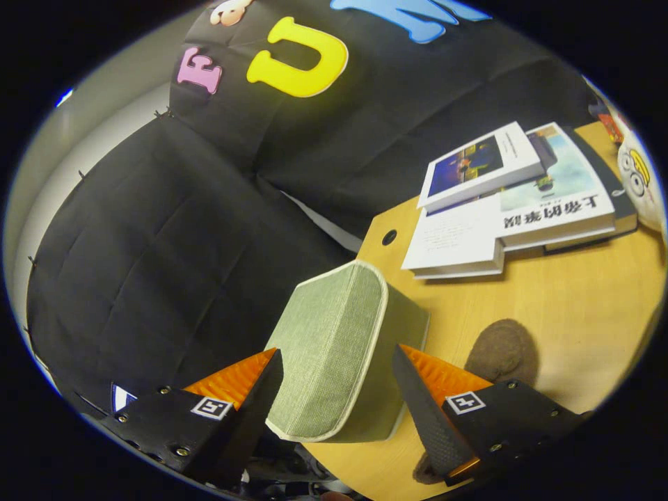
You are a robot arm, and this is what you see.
<question>Estimate the camera's range to the point at (156, 202). Measure in cm.</question>
<answer>78.4 centimetres</answer>
<question>Quick one: depth of the point at (505, 166) (cm)?</question>
<answer>23.3 centimetres</answer>
<question>Please compute the straight-line distance between the point at (156, 202) and the point at (231, 149). Measure in cm.</question>
<answer>45.6 centimetres</answer>
